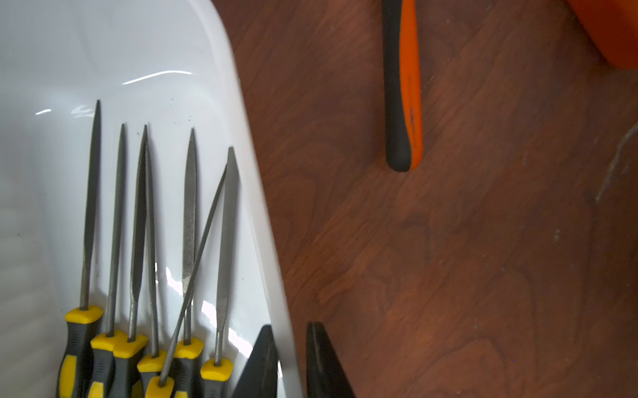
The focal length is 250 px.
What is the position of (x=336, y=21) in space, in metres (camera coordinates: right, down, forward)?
(0.009, -0.090, 0.137)

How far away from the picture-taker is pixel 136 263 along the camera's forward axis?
131 mm

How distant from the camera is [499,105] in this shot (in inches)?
5.70

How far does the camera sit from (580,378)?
0.155 m

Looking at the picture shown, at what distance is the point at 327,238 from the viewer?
0.144 m

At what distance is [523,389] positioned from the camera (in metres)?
0.154

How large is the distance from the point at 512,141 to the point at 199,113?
17.2 cm

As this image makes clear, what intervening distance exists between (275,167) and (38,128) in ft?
0.452

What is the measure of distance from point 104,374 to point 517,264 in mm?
234

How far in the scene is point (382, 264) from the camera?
14.7 cm

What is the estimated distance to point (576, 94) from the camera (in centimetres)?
14.7

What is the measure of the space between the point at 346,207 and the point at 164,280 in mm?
110

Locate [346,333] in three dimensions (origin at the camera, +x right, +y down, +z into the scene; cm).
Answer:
(1.5, 7.4, 14.8)

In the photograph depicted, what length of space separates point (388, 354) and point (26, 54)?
0.242 metres

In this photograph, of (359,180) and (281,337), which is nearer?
(281,337)

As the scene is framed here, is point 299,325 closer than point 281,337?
No

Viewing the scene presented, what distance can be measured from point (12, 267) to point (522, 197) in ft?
0.932

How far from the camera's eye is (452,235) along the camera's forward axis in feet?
0.486

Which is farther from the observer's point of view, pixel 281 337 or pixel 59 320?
pixel 59 320

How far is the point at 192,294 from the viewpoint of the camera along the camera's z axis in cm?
13.5

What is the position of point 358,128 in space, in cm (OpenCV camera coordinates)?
(2.1, -3.6, 14.1)
